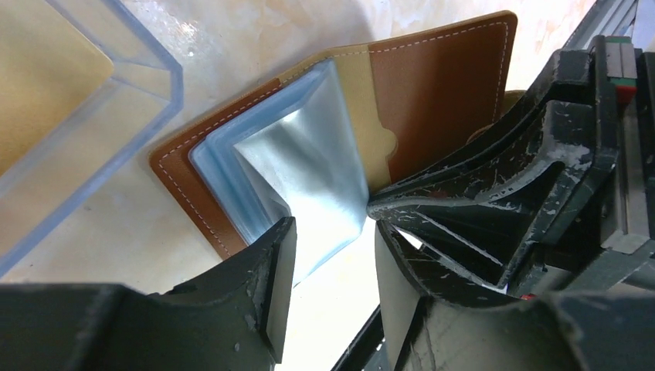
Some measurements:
[request] how far ahead along the gripper direction is the brown cover at (422, 79)
A: 4.9 centimeters
B: 2.4 centimeters
[reply] A
[request] Align with the brown cover at (422, 79): left or right?
A: left
B: right
[reply] B
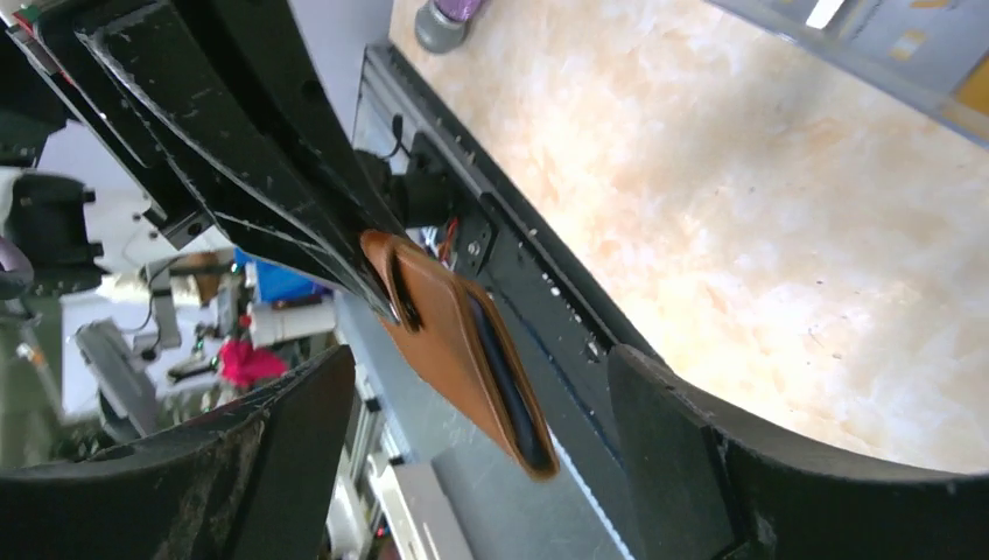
[request] how far ahead along the gripper direction is the brown cover at (437, 341)
Give it in cm.
[reply] 1.2 centimeters
[request] Align with the brown cover at (437, 341): left or right?
A: right
B: left
[reply] B
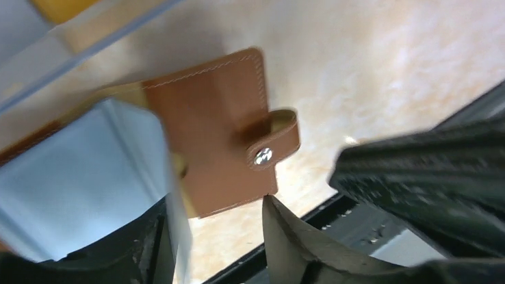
[request] how far ahead along the gripper direction is the brown cover at (207, 99)
A: 4.1 centimeters
B: 5.8 centimeters
[reply] A
